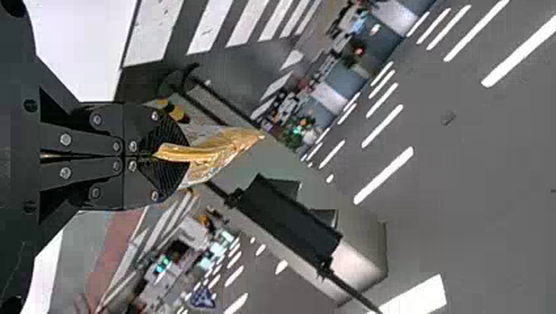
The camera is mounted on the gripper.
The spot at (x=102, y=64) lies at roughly 0.64 m from the camera.
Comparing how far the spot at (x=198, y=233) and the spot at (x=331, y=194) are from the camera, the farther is the spot at (x=198, y=233).
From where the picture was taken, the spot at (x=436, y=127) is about 3.95 m away.
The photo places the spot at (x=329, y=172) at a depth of 7.93 m.
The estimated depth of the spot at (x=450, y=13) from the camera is 8.40 m.
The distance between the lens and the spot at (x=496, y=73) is 3.47 m.
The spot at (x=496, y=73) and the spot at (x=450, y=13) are 6.39 m apart.
